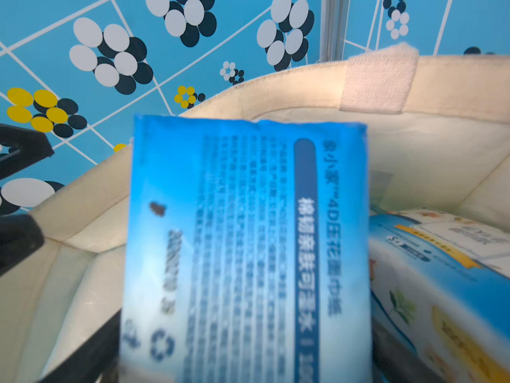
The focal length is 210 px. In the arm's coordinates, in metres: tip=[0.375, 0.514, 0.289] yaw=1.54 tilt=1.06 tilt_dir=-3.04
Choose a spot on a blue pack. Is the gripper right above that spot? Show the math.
Blue pack: at (247, 248)
Spot straight below the gripper: (235, 309)
Gap right in the image ≈ 0.014 m
Gap up in the image ≈ 0.010 m
Image right, in the arm's axes = (cos(yaw), sin(yaw)) = (cos(1.54), sin(1.54)) = (0.031, 1.000)
Image up, in the arm's axes = (-sin(yaw), cos(yaw)) = (-1.000, 0.031)
Move = gap right * image right + gap up * image up = 0.014 * (0.031, 1.000) + 0.010 * (-1.000, 0.031) = (-0.010, 0.014) m
Target = tip + move = (0.375, 0.514) + (-0.010, 0.014) = (0.365, 0.528) m
Length of the move = sqrt((-0.010)^2 + 0.014^2) = 0.017 m
Lined up (within 0.02 m)? 0.017 < 0.02, so yes
